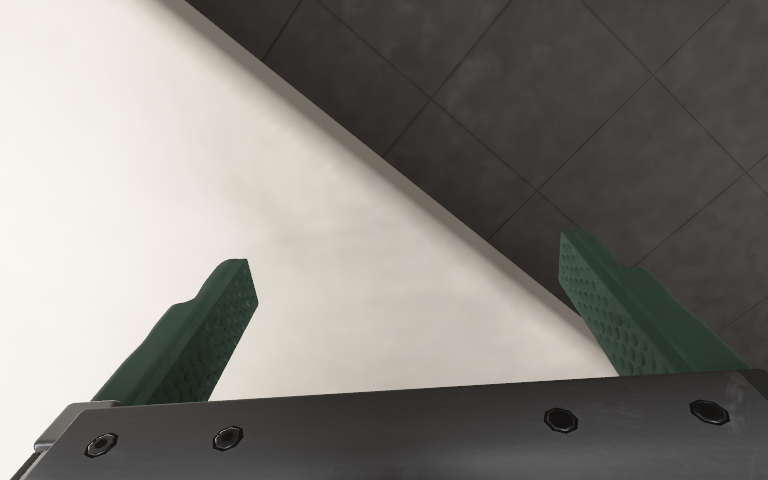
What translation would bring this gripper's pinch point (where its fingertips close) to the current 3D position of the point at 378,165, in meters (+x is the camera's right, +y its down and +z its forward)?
(-0.009, -0.046, 0.051)

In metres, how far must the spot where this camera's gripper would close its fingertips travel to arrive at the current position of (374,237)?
0.046

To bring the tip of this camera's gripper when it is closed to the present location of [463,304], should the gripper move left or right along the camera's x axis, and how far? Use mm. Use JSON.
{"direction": "right", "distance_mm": 32}

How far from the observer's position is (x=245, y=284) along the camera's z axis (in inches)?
6.29

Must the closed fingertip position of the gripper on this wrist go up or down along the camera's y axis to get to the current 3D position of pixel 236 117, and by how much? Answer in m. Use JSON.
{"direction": "up", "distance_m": 0.061}

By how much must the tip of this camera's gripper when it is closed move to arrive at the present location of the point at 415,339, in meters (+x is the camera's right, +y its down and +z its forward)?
(0.009, 0.040, 0.066)

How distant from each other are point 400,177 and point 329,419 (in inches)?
6.55

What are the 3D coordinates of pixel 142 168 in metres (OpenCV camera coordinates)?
(-0.105, -0.031, 0.197)

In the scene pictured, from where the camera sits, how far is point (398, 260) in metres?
0.211

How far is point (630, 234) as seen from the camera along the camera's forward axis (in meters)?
0.996

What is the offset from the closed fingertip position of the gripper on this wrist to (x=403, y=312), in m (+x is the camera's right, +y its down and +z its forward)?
(0.003, 0.025, 0.060)

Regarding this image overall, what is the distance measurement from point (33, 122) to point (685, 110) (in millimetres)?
1035

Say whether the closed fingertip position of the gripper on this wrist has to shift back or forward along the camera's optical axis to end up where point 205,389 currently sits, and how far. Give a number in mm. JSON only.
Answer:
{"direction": "back", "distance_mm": 38}

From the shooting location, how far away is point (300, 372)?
241mm

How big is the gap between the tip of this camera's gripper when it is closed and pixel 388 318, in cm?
6.8

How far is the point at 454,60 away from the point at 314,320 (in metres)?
0.759

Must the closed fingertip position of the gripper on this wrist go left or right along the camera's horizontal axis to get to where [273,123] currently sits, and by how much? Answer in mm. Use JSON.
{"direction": "left", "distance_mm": 53}

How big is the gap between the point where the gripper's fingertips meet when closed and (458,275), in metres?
0.058

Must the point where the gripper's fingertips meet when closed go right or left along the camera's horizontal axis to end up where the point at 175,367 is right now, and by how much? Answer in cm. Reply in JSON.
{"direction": "left", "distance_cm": 5.8}

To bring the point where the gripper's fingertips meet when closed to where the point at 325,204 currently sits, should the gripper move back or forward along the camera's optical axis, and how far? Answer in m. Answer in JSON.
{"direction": "forward", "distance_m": 0.038}
